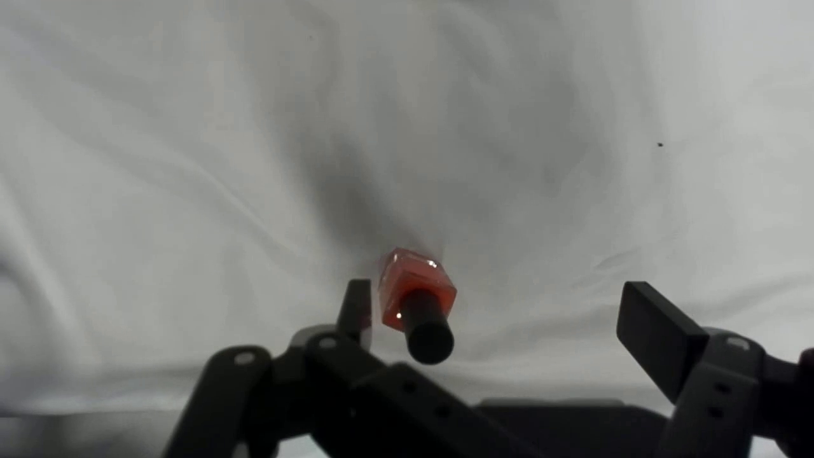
how wide the black cap is?
Around 1.6 cm.
What's the range from the camera to the black cap?
Around 16.6 cm.
How far apart are the white cloth located at [250, 140] and the black cap located at [430, 342] in real space, point to point?
Around 13.1 cm.
Need depth of the white cloth from the camera.
Around 22.3 cm.
